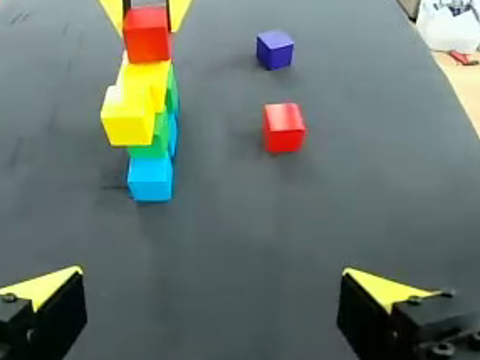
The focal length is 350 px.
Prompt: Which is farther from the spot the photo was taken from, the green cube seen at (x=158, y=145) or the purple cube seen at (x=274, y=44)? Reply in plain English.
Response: Between the green cube seen at (x=158, y=145) and the purple cube seen at (x=274, y=44), the more distant from the lens is the purple cube.

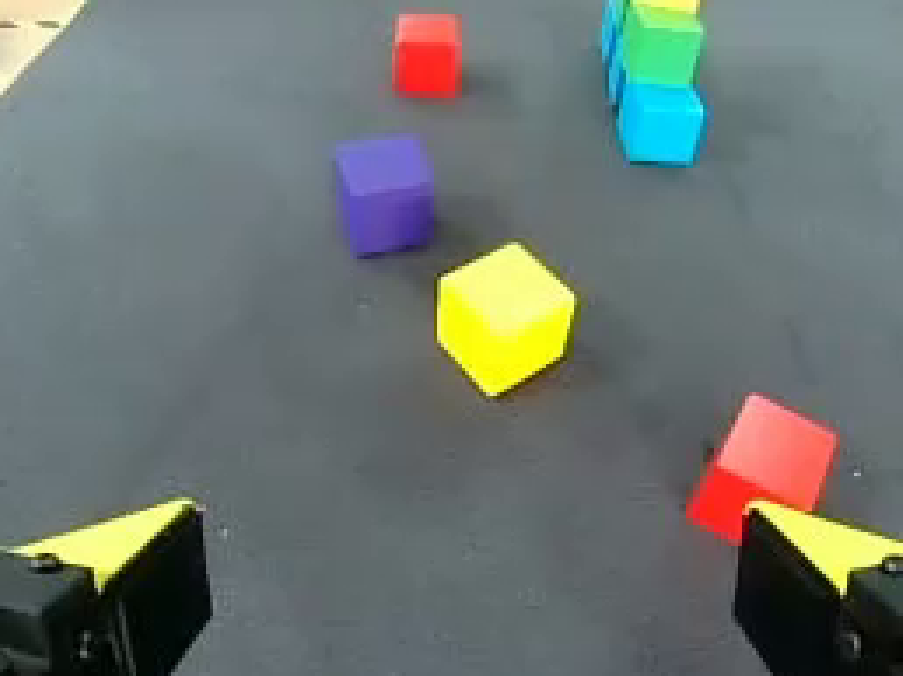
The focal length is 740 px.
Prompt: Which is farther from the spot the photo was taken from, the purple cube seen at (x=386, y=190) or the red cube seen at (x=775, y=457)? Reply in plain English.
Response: Between the purple cube seen at (x=386, y=190) and the red cube seen at (x=775, y=457), the more distant from the lens is the purple cube.

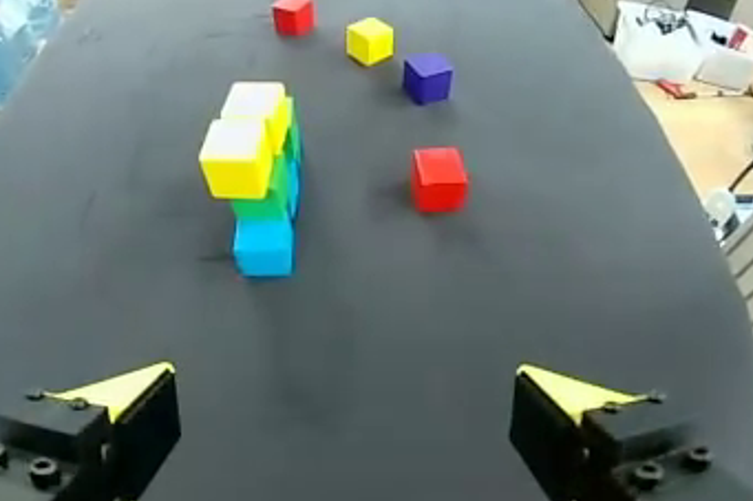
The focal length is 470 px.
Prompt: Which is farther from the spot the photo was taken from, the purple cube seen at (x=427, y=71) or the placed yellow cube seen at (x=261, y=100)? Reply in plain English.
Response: Between the purple cube seen at (x=427, y=71) and the placed yellow cube seen at (x=261, y=100), the more distant from the lens is the purple cube.

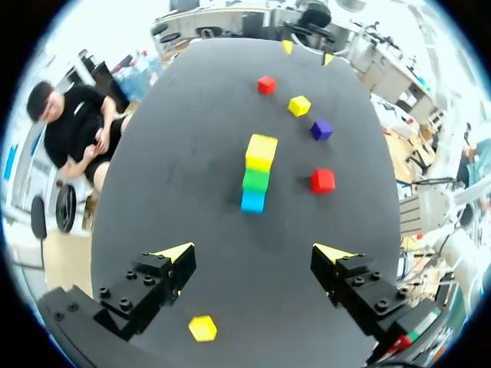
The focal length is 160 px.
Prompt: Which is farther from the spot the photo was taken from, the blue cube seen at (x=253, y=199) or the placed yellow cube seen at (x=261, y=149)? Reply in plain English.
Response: Between the blue cube seen at (x=253, y=199) and the placed yellow cube seen at (x=261, y=149), the more distant from the lens is the blue cube.

